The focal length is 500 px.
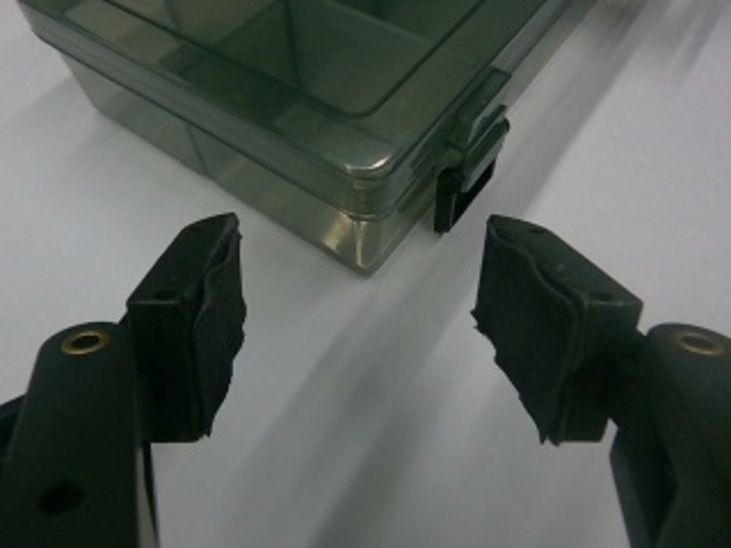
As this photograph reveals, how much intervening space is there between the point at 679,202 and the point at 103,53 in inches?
6.74

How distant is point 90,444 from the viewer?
2.08 inches

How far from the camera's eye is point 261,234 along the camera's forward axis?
0.491ft

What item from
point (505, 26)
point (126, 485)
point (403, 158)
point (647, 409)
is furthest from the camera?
point (505, 26)

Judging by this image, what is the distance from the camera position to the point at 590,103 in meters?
0.18

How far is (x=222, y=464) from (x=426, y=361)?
0.185 ft

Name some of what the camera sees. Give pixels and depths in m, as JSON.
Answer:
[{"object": "black latch", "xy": [467, 181], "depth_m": 0.132}]

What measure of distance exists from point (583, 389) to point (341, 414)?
6.2 centimetres

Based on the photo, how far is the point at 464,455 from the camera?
11.8cm

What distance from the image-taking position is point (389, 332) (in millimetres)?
134

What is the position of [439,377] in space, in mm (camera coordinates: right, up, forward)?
(19, -26, 128)

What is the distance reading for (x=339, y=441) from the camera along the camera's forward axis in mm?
119

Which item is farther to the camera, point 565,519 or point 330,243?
point 330,243

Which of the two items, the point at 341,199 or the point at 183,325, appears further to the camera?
the point at 341,199

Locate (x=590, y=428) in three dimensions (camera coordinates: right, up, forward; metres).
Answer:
(0.035, -0.024, 0.080)

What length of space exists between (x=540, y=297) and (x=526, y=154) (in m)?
0.10

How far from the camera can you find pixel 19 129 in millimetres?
174

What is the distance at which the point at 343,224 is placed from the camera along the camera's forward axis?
12.1 cm
